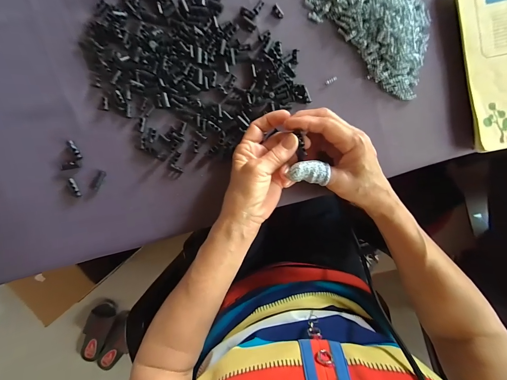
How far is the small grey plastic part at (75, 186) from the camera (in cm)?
31.7
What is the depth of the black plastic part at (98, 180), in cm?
31.7
